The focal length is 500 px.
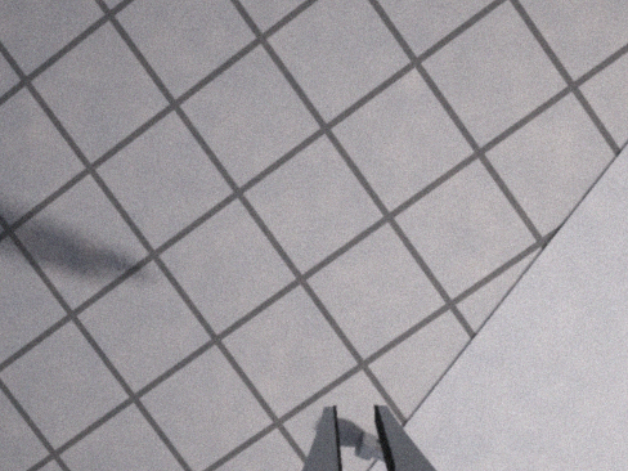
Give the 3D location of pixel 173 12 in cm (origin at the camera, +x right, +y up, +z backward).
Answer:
(-5.4, 8.5, -18.8)

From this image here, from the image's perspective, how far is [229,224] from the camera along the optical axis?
0.634ft

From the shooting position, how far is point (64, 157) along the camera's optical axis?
7.59 inches

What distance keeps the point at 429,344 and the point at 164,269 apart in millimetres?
108

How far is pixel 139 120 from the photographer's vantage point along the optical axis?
19.1 cm

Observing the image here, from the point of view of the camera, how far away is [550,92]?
0.188 m

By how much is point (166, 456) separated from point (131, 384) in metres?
0.033

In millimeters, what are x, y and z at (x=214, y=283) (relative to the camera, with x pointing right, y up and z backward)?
(-39, -19, -195)

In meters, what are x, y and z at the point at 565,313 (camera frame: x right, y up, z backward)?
(0.096, -0.030, -0.193)

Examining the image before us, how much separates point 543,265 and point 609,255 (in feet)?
0.081

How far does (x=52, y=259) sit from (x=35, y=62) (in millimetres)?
77

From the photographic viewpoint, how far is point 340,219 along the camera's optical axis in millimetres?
192

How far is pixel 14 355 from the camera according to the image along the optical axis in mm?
198

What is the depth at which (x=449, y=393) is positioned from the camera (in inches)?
7.70

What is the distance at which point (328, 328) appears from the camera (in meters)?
0.195

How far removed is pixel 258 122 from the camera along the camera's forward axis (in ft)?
0.625
